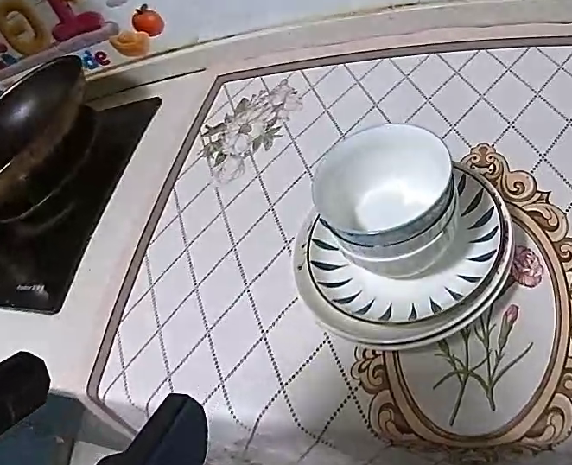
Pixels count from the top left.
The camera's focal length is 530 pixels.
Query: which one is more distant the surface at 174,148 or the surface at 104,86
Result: the surface at 104,86
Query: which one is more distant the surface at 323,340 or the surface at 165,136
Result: the surface at 165,136
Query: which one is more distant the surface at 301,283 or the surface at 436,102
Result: the surface at 436,102
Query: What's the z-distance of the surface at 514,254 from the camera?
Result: about 467mm
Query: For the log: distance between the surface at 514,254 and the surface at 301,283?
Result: about 202mm
